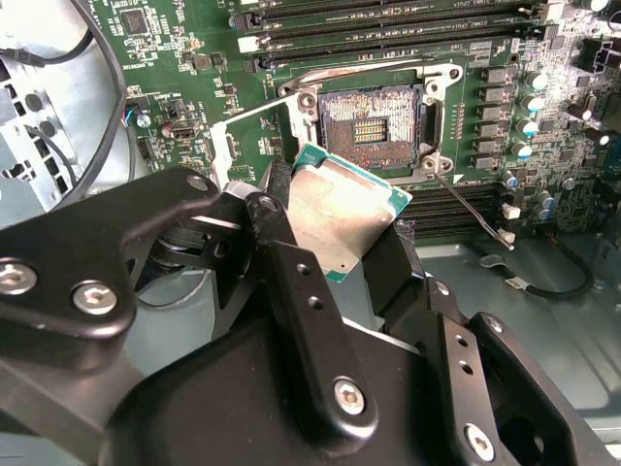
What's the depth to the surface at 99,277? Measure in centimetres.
6.6 cm, roughly.

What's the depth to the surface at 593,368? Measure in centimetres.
19.1 cm, roughly.

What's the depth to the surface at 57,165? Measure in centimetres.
25.2 cm, roughly.

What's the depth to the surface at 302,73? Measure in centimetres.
21.2 cm, roughly.

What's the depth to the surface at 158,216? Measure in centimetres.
8.8 cm, roughly.

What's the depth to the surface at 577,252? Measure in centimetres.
25.7 cm, roughly.

